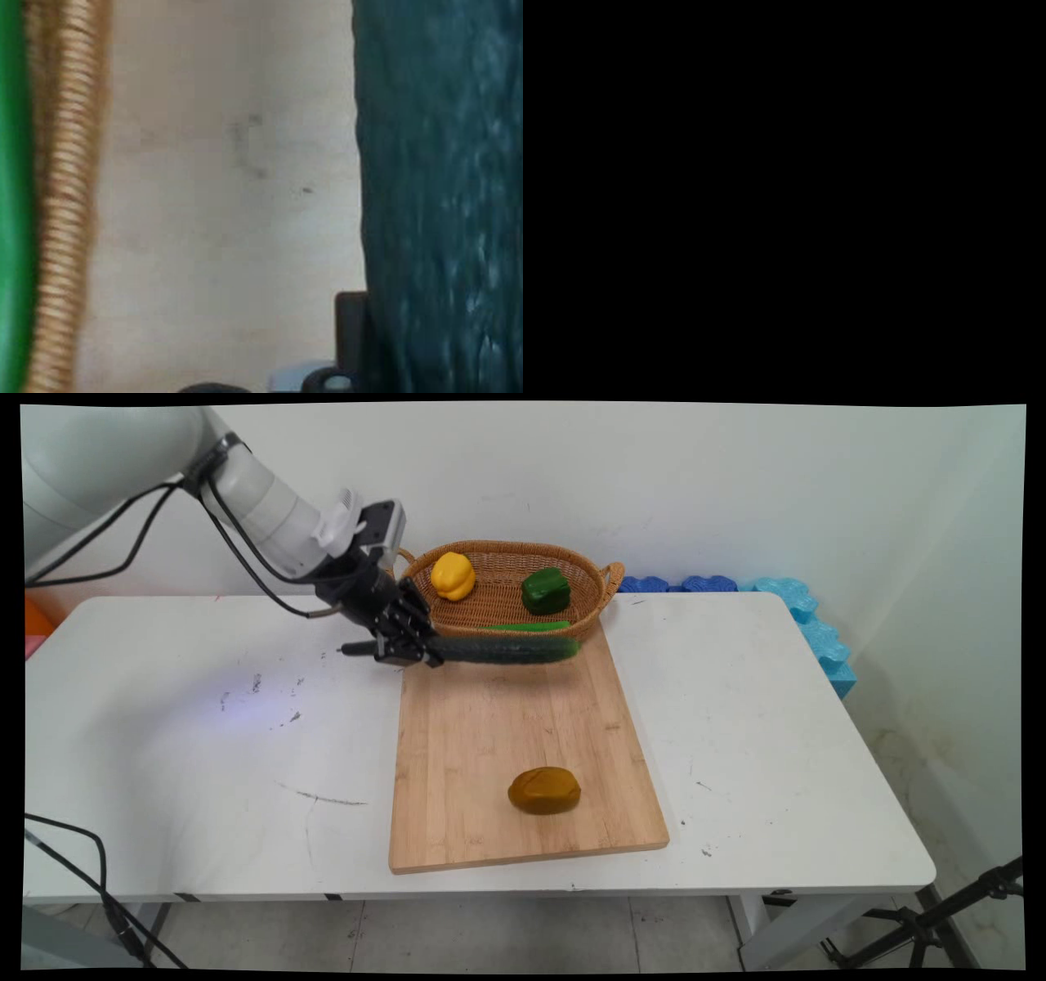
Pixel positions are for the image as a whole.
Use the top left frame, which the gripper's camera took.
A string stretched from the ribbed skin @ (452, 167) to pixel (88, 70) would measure 17 cm.
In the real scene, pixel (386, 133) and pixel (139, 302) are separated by 20 cm, point to point.
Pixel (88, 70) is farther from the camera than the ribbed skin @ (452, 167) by 15 cm.
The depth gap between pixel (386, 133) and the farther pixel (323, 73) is 19 cm.
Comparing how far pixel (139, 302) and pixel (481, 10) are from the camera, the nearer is pixel (481, 10).
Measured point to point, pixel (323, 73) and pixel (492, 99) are 20 cm apart.
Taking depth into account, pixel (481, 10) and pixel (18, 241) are 19 cm apart.
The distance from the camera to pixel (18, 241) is 31 cm.
